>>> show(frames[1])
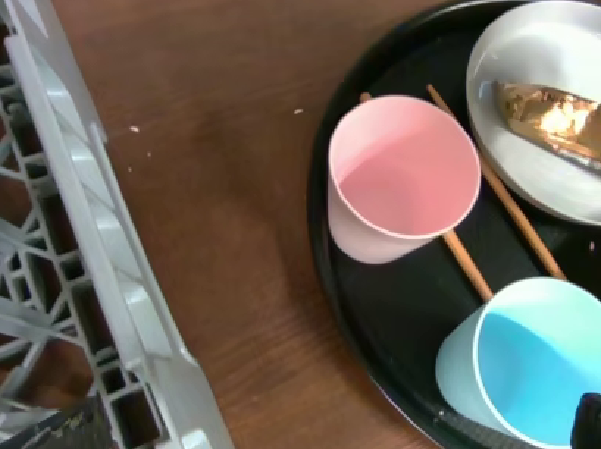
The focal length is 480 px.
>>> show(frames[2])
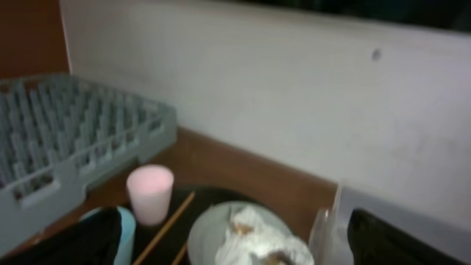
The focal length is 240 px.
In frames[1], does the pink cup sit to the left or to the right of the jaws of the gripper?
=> right
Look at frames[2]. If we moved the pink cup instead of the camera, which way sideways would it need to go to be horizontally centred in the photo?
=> right
